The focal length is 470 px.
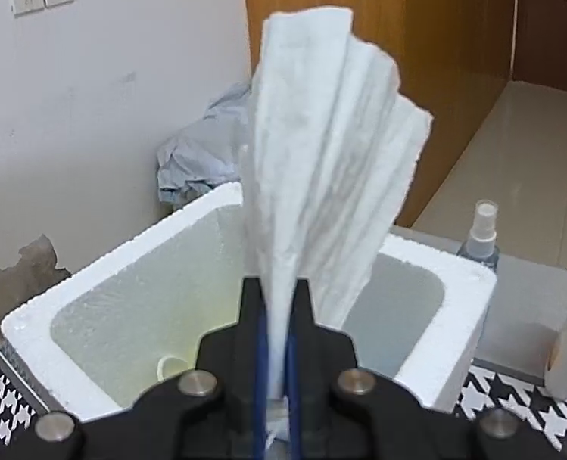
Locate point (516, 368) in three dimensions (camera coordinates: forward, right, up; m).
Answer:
(0.344, 0.194, -0.121)

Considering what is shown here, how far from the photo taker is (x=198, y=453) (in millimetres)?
72

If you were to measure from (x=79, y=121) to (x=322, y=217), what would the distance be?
116.4 cm

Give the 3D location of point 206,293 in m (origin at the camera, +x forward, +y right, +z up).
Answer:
(0.290, -0.048, -0.041)

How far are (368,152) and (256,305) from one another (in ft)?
0.191

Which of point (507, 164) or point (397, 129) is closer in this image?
point (397, 129)

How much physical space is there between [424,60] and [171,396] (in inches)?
61.02

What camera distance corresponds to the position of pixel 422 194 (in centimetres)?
181.4

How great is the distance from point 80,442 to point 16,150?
1.133 meters

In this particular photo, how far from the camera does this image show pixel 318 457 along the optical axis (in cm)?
7.1

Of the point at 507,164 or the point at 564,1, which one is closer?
the point at 507,164

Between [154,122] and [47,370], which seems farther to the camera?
[154,122]

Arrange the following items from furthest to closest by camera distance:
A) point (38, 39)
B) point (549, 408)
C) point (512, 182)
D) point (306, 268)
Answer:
point (512, 182), point (38, 39), point (549, 408), point (306, 268)

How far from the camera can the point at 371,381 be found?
0.084 metres

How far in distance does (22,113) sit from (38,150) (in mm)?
109

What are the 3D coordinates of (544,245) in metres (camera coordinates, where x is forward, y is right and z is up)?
(1.627, 1.027, -0.088)

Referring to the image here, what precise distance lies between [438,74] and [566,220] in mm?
860

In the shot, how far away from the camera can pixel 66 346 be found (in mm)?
208

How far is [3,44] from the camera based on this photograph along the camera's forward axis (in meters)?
0.863

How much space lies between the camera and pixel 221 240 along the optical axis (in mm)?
287

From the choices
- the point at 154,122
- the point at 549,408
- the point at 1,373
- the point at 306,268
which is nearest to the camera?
the point at 306,268

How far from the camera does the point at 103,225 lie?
1294mm

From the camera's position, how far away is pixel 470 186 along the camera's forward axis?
79.64 inches
